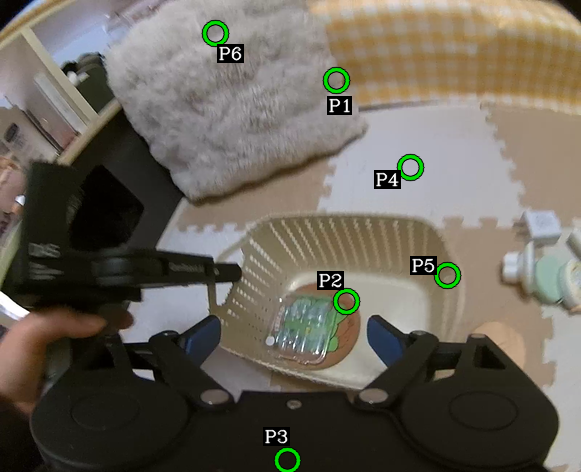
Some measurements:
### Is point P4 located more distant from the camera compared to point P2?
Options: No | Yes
Yes

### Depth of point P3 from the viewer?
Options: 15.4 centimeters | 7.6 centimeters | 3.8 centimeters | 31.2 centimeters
3.8 centimeters

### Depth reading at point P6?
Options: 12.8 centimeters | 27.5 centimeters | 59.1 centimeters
27.5 centimeters

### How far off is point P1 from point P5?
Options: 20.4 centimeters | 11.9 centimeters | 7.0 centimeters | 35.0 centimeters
35.0 centimeters

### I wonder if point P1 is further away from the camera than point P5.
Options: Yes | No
Yes

